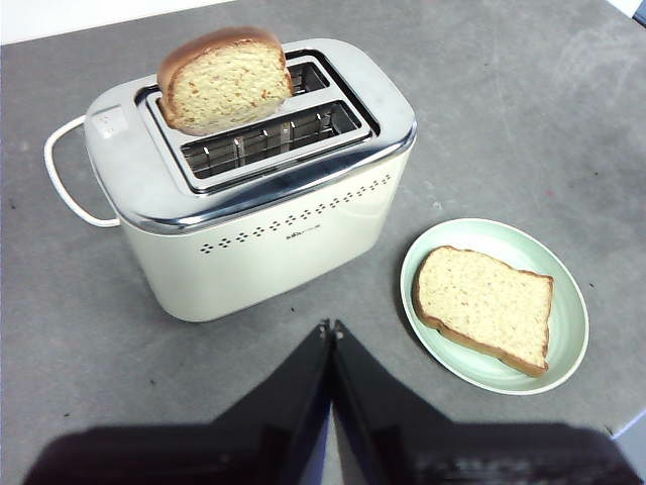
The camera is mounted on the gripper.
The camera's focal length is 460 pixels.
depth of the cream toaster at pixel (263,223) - 0.345 metres.
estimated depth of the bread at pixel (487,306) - 0.477 metres.
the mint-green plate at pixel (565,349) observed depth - 0.493 metres.
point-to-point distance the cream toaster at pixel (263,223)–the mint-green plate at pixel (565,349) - 0.359 metres.
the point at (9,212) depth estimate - 0.511 metres.
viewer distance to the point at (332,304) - 0.491 metres.
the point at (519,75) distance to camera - 0.753 metres.
